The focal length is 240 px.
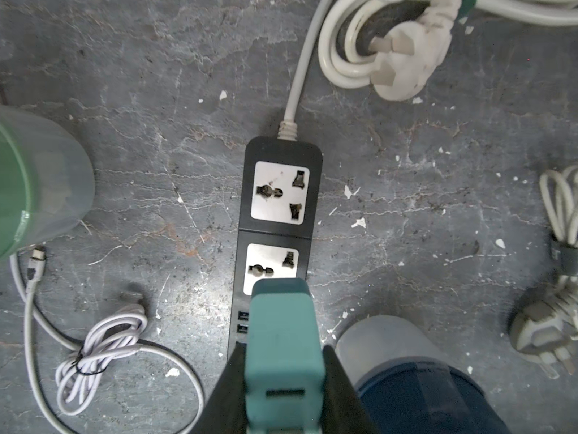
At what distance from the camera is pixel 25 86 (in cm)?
17.0

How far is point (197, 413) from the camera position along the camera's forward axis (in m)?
0.215

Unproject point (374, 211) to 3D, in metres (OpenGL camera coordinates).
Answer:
(0.065, 0.004, -0.184)

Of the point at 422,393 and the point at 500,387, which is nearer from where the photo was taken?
the point at 422,393

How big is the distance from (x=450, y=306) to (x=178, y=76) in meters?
0.264

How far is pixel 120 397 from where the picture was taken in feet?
0.702

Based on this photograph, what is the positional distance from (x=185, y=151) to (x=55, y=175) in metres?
0.074

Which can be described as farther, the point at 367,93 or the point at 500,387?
the point at 500,387

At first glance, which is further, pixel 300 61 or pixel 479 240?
pixel 479 240

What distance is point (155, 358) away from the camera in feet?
0.679

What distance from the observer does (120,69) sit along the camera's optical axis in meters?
0.168

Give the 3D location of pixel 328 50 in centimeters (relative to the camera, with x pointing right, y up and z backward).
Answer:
(2.6, 10.1, -15.8)

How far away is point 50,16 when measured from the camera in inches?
6.39

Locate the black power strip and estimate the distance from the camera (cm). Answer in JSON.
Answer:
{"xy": [279, 195], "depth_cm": 15.1}

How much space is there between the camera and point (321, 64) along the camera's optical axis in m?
0.162

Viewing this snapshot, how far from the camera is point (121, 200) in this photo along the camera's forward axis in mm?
184

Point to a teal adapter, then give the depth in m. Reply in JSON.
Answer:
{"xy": [280, 326], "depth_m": 0.081}

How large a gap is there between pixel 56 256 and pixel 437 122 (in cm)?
30.4

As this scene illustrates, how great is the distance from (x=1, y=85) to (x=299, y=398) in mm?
265
